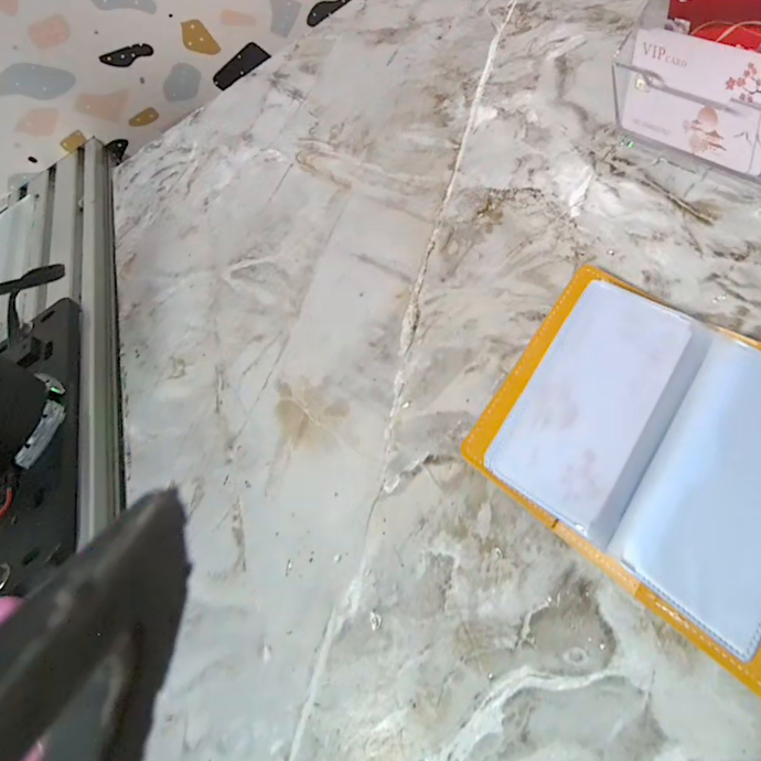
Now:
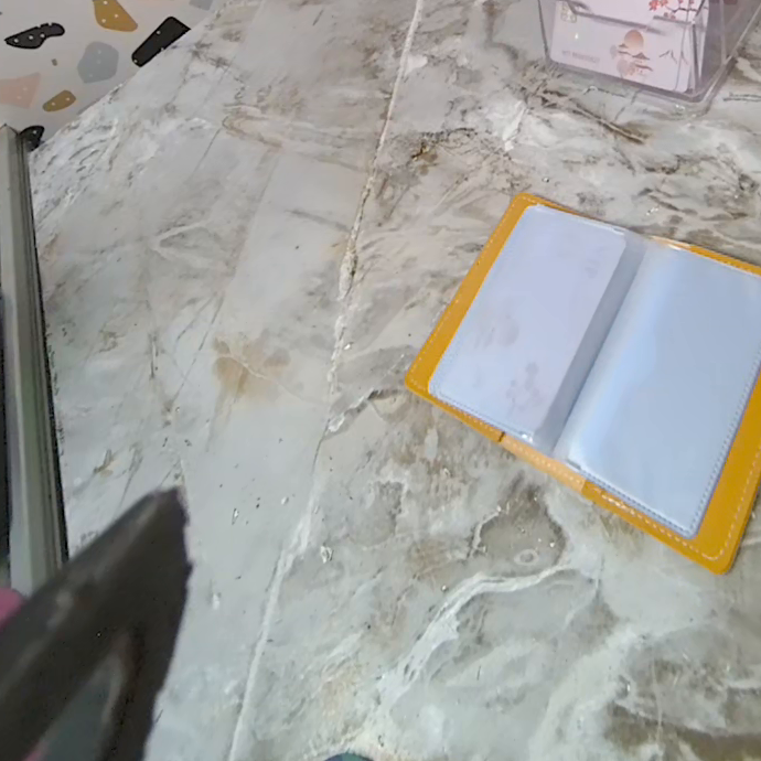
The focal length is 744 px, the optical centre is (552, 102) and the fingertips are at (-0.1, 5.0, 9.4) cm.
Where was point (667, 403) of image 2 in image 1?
[728, 511]
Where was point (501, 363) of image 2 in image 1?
[558, 444]
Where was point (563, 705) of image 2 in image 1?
out of view
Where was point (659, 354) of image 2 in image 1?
[721, 457]
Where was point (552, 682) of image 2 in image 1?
out of view
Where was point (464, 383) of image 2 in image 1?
[520, 460]
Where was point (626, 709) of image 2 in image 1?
out of view
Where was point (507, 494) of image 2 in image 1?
[559, 585]
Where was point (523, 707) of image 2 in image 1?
out of view
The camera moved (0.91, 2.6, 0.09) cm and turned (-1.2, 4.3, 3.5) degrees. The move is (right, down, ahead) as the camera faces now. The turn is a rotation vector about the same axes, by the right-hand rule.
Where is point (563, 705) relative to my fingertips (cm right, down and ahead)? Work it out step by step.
Same point in image 1: out of view, so can't triangulate
Depth by eye ≈ 24.2 cm
Right of the camera ≈ 0.3 cm
Down from the camera ≈ 18.4 cm
From the fingertips = (right, down, depth) − fingertips = (0.3, 18.4, 24.2) − (-0.1, 5.0, 9.4) = (0.4, 13.4, 14.8) cm
Between the fingers? no
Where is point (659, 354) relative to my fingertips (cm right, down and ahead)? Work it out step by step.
Same point in image 1: (721, 457)
Lens distortion: small, but non-square pixels can throw off triangulation
Depth by eye ≈ 29.6 cm
Right of the camera ≈ 4.3 cm
Down from the camera ≈ 9.4 cm
From the fingertips = (right, down, depth) − fingertips = (4.3, 9.4, 29.6) − (-0.1, 5.0, 9.4) = (4.4, 4.4, 20.2) cm
Between the fingers? no
